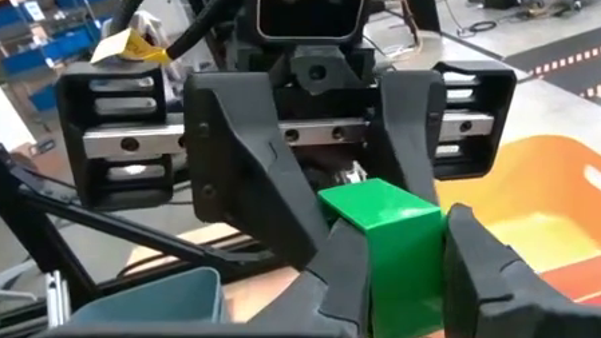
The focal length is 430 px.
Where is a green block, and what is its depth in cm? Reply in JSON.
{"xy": [400, 221], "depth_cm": 9.6}
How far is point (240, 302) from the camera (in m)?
0.611
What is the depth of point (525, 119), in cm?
262.9
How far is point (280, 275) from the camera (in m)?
0.639
